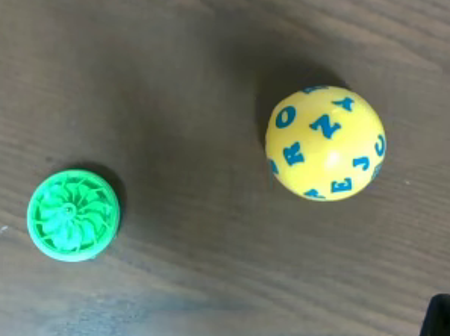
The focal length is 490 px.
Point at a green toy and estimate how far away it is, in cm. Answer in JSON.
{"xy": [73, 206], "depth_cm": 27.6}
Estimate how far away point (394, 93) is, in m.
0.328
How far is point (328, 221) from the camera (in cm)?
30.6
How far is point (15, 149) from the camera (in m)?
0.309
